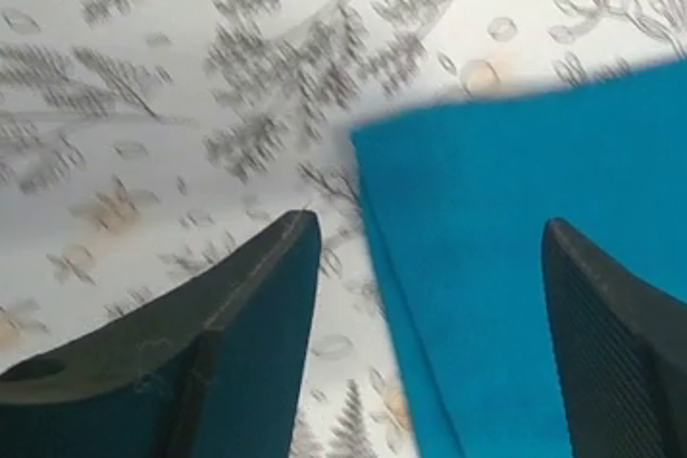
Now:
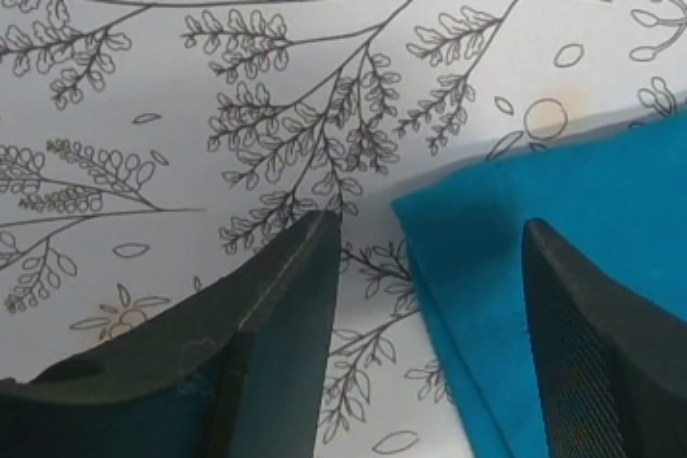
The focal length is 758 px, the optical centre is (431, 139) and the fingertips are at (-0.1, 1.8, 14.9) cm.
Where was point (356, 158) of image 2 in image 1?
[324, 93]
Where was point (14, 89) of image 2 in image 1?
[54, 3]
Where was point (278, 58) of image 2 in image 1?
[268, 2]
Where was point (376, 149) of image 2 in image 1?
[340, 87]
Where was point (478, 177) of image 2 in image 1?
[424, 121]
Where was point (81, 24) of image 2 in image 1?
out of view
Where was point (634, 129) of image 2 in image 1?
[552, 95]
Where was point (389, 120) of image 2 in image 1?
[353, 64]
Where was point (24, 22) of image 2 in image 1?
out of view
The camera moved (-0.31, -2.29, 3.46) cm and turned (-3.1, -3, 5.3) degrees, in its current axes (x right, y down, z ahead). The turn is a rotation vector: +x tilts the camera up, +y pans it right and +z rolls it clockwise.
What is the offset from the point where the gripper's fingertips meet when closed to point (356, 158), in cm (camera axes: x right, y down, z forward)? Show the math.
Same point in image 1: (324, 93)
Lens distortion: small
With the camera's turn undone = (324, 93) rotated by (3.1, 3, -5.3) degrees = (358, 60)
Disparity in y = 60 - 158 = -98 px
Pixels from centre = 60 - 139 = -79 px
Depth = (focal length × move down - pixels from centre × move ahead) / disparity = (758 × (-2.29) - (-79) × 3.46) / (-98) = (-1735.82 - (-273.34)) / (-98) = -1462.48 / (-98) = 14.9 cm
Right of the camera = (x - centre x) × depth / focal length = (356 - 431) × 14.9 / 758 = -1.5 cm
Down from the camera = (y - centre y) × depth / focal length = (158 - 139) × 14.9 / 758 = 0.4 cm
From the fingertips = (right, down, depth) - fingertips = (-1.5, 0.4, 14.9) - (-0.1, 1.8, 14.9) = (-1.4, -1.4, 0.0) cm
Between the fingers? maybe
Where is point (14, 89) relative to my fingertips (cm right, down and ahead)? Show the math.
Same point in image 1: (54, 3)
Lens distortion: small
With the camera's turn undone = (54, 3) rotated by (3.1, 3, -5.3) degrees = (86, -3)
Disparity in y = -3 - 89 = -92 px
Pixels from centre = -3 - 139 = -142 px
Depth = (focal length × move down - pixels from centre × move ahead) / disparity = (758 × (-2.29) - (-142) × 3.46) / (-92) = (-1735.82 - (-491.32)) / (-92) = -1244.5 / (-92) = 13.5 cm
Right of the camera = (x - centre x) × depth / focal length = (14 - 431) × 13.5 / 758 = -7.4 cm
Down from the camera = (y - centre y) × depth / focal length = (89 - 139) × 13.5 / 758 = -0.9 cm
From the fingertips = (right, down, depth) - fingertips = (-7.4, -0.9, 13.5) - (-0.1, 1.8, 14.9) = (-7.3, -2.7, -1.4) cm
Between the fingers? no
